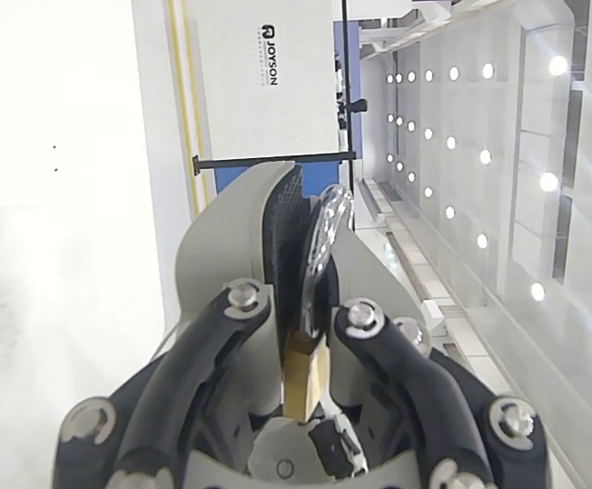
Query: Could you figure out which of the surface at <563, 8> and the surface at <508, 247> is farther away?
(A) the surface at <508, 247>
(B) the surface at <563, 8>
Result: (A) the surface at <508, 247>
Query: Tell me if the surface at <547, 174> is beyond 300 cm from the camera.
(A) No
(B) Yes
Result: (B) Yes
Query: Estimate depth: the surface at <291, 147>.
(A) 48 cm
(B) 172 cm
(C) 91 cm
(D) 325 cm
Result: (D) 325 cm
